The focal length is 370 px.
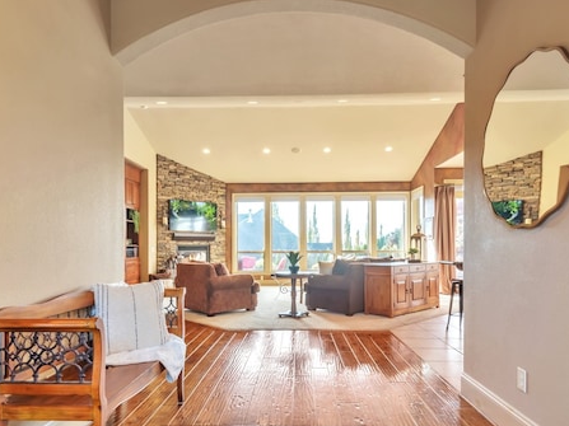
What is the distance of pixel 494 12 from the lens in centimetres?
233

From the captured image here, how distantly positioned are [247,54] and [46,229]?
2.78 meters

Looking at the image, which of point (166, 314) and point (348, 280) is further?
point (348, 280)

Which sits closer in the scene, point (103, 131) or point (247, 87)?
point (103, 131)

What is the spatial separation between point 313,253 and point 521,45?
8025mm

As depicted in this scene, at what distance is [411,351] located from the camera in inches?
148

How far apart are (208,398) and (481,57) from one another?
3.04m

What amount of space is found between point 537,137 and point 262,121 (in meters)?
5.74

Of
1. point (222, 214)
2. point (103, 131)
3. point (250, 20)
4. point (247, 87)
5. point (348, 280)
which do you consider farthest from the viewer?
point (222, 214)

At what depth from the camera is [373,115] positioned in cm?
693

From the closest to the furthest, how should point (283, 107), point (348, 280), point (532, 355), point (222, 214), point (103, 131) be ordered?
point (532, 355)
point (103, 131)
point (348, 280)
point (283, 107)
point (222, 214)

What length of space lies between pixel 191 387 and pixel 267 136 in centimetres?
565

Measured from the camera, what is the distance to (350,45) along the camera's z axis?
3752 mm

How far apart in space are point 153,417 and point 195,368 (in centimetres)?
89

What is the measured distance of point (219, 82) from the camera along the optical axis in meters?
4.39

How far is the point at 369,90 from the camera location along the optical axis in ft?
14.2

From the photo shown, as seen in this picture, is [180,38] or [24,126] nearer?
[24,126]

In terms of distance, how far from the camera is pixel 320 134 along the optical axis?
298 inches

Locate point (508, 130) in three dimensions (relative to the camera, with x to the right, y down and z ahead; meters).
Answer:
(1.40, -0.52, 2.28)

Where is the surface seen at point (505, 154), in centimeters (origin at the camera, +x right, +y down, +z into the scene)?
(136, -36, 224)

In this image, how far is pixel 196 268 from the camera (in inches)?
227

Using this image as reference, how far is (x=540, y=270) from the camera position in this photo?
1.89 metres

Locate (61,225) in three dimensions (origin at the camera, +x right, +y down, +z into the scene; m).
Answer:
(-1.28, 0.07, 2.15)
